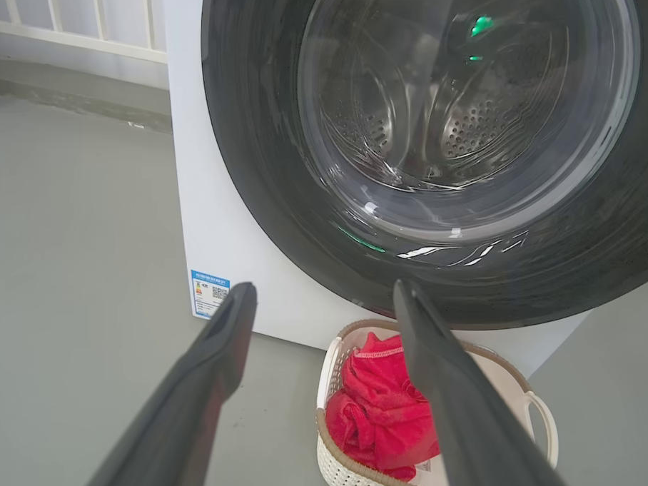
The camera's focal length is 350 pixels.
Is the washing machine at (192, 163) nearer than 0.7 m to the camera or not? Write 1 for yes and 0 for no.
1
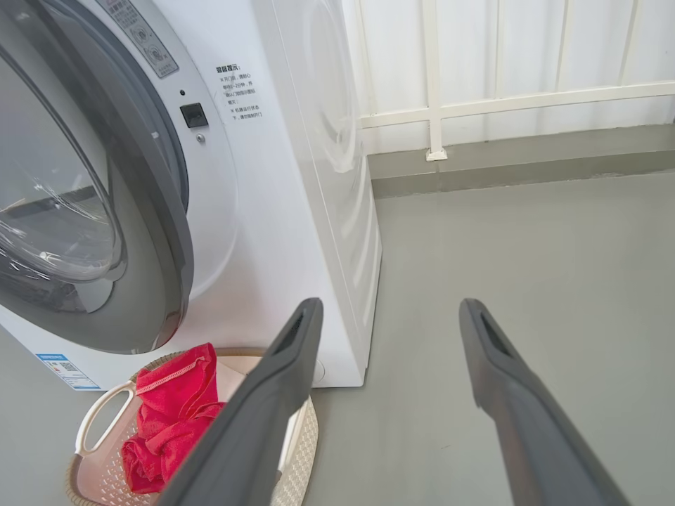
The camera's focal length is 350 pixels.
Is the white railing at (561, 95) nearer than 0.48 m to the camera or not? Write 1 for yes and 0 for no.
0
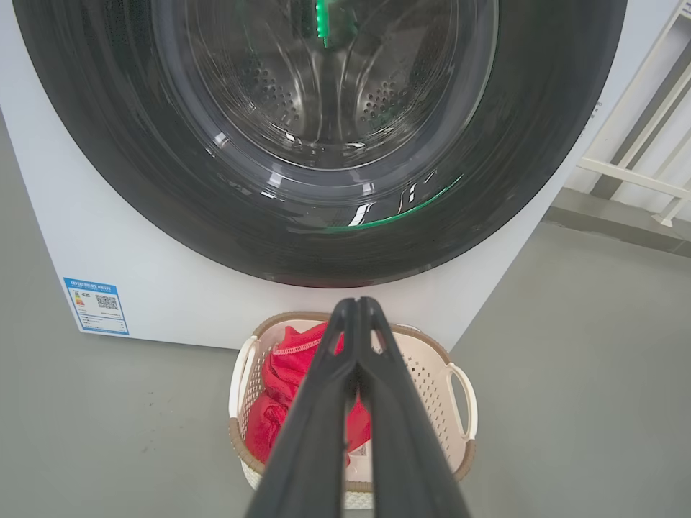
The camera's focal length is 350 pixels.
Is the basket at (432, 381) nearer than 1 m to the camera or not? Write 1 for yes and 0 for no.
1
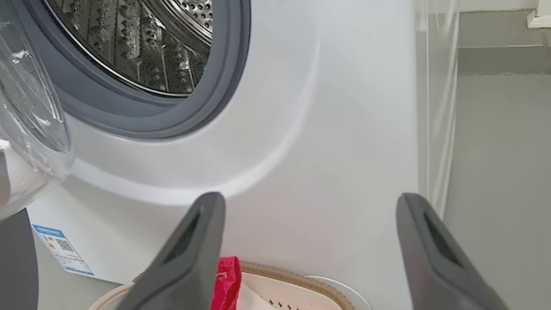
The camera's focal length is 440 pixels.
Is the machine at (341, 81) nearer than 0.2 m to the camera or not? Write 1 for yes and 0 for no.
0
